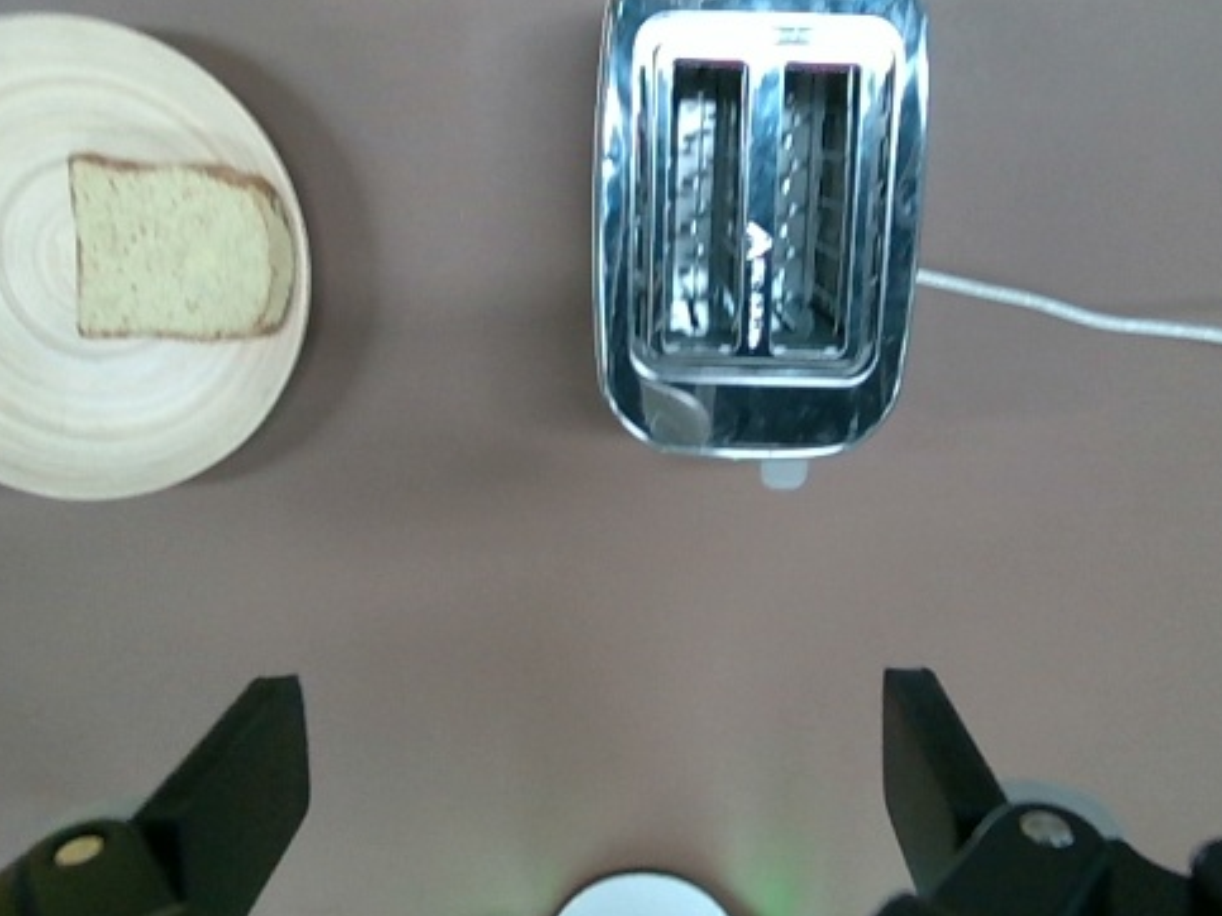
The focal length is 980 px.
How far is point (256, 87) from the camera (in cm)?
62.2
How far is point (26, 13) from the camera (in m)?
0.616
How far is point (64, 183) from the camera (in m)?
0.627
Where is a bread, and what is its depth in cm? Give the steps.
Position in the image: (183, 241)
Opposite edges: (179, 337), (183, 165)
Span in pixels = √((183 − 179)² + (337 − 165)²) = 172 px
Real span ≈ 10.7 cm
Depth = focal length × real span ÷ span in pixels = 980 × 10.7 ÷ 172 = 61.0 cm
